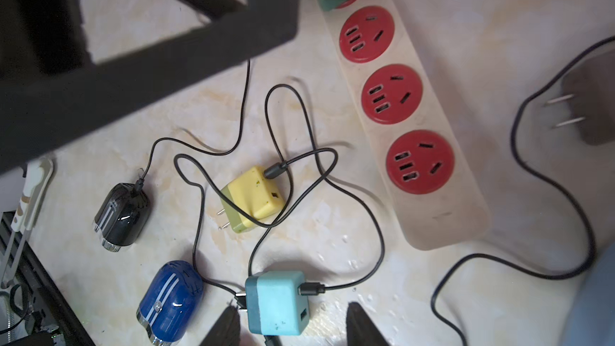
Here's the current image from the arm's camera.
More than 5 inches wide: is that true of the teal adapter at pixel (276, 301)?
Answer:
No.
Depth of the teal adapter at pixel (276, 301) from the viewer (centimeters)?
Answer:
18.6 centimeters.
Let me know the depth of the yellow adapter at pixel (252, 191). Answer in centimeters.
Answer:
20.2 centimeters.
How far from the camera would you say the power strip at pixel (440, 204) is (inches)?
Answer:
5.6 inches.
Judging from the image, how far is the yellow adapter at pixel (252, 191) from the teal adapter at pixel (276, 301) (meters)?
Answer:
0.083 meters.
